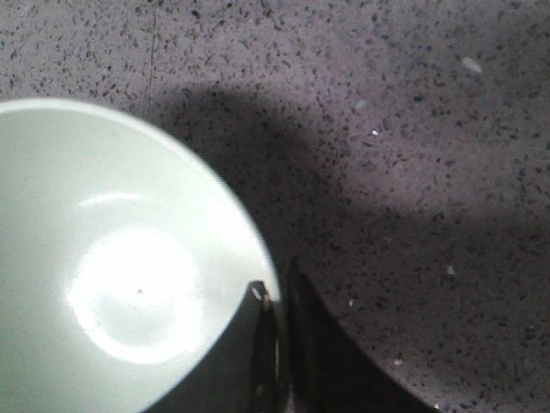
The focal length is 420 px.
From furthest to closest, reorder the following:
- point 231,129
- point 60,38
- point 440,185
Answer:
point 60,38 > point 231,129 > point 440,185

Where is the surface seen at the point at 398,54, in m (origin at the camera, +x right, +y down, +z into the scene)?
(0.044, -0.050, 0.150)

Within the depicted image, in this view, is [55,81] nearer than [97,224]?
No

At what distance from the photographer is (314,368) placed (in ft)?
0.238

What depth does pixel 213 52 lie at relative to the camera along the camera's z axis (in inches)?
6.70

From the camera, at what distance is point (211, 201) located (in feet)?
0.446

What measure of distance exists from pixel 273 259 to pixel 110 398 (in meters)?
0.079

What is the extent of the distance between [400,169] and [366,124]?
0.067ft

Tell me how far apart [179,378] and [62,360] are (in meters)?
0.045

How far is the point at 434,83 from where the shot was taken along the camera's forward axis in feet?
0.481

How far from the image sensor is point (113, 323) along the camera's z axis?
6.54 inches

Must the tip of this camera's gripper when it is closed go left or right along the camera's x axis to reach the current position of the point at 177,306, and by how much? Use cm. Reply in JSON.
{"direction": "left", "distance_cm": 3.9}

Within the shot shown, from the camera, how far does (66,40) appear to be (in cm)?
19.1

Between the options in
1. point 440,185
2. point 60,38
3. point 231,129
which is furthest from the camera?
point 60,38

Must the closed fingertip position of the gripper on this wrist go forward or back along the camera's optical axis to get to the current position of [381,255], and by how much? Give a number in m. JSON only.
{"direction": "forward", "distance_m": 0.035}

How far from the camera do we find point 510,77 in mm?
140

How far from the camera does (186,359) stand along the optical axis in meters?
0.159

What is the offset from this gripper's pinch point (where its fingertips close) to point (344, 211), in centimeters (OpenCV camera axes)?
(2.3, -2.7, 3.9)

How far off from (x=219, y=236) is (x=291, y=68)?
6.9 cm

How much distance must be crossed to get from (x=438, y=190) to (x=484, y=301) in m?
0.040

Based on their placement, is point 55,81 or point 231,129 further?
point 55,81

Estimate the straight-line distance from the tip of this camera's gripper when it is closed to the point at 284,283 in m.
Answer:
0.045

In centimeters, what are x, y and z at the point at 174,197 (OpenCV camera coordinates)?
(-3.4, 0.0, 14.6)

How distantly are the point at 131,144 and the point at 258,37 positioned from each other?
69 mm

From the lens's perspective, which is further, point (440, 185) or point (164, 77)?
point (164, 77)

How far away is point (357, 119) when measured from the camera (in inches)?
6.07

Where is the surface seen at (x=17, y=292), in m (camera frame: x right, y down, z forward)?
(-0.094, 0.036, 0.158)
